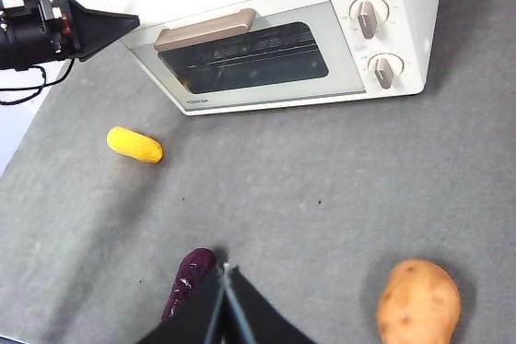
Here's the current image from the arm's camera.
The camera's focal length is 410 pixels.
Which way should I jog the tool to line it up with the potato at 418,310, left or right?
Right
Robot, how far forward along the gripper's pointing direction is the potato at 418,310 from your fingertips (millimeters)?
175 mm
